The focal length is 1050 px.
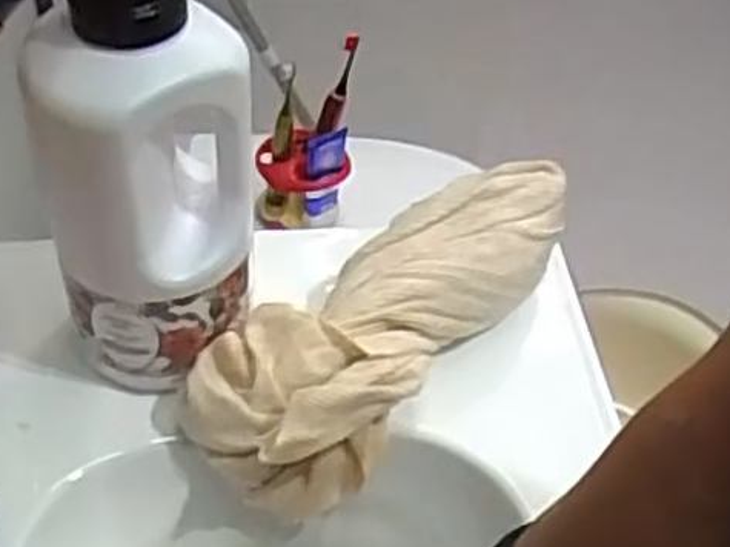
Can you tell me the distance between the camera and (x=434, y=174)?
162.4 cm

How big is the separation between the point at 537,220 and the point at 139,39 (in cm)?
30.4

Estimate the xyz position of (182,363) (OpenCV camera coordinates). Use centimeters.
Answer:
(-11.5, 5.7, 65.7)

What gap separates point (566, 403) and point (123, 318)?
0.29 metres

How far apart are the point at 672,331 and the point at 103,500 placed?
0.87 metres

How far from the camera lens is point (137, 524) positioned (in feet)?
2.19

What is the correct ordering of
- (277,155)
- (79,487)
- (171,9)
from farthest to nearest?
(277,155)
(79,487)
(171,9)

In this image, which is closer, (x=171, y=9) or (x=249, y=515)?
(x=171, y=9)

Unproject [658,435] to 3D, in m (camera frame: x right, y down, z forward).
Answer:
(0.106, 0.059, 0.380)

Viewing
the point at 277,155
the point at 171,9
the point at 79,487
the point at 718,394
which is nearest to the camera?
the point at 718,394

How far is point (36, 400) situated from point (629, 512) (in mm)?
427

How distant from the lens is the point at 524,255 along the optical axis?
698 mm

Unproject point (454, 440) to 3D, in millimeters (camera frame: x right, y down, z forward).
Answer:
(58, 108, 676)

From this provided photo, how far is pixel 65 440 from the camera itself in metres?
0.66

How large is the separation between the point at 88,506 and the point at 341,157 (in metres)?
0.72

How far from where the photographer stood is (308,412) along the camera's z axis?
594 mm

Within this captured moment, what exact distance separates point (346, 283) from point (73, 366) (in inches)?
7.58

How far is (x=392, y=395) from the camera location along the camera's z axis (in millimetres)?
629

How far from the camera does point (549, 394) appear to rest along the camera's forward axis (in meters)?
0.70

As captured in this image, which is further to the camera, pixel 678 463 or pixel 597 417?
pixel 597 417

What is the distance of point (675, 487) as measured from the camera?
37.8cm

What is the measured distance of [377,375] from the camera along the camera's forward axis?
626 millimetres
